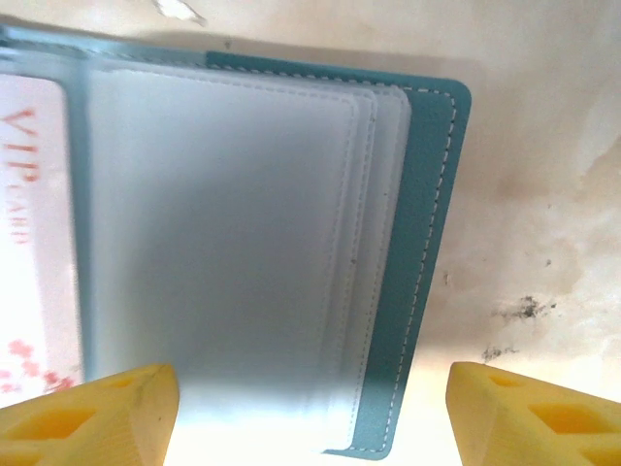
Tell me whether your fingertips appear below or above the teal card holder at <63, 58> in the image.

Below

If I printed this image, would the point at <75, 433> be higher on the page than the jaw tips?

No

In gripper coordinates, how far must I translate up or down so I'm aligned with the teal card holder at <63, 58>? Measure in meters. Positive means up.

0.07

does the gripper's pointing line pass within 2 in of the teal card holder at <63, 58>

No

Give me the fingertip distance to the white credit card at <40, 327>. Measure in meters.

0.07

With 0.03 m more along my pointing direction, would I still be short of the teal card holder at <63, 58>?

No

